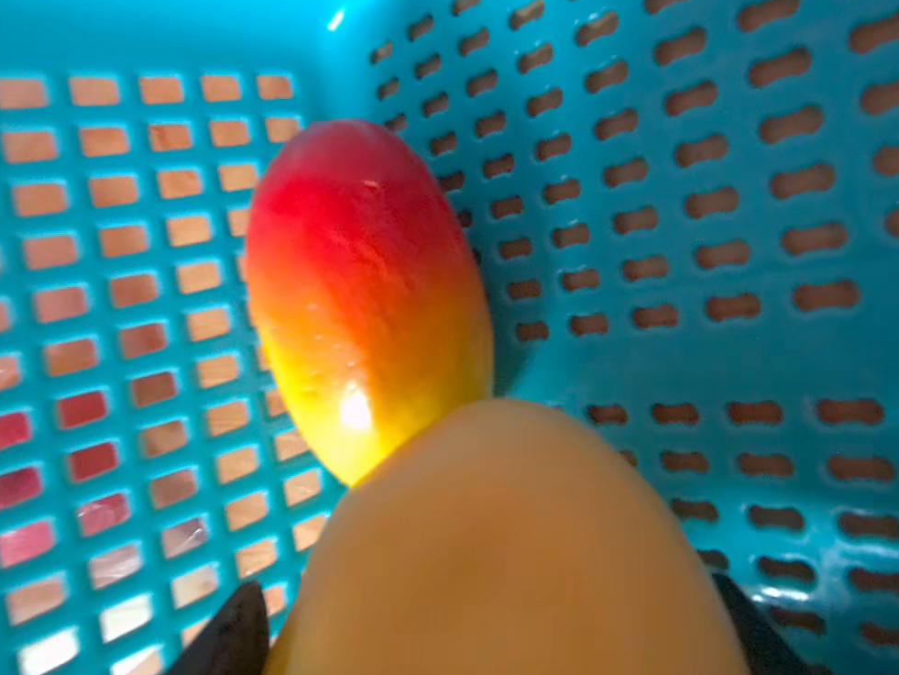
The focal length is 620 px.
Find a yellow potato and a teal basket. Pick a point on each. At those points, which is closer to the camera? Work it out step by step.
Yellow potato: pixel (509, 674), depth: about 6.3 cm
Teal basket: pixel (870, 51), depth: about 9.4 cm
Depths: 6.3 < 9.4
Closer to the camera: yellow potato
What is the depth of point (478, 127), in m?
0.144
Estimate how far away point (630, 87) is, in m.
0.119
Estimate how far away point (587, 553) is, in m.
0.070
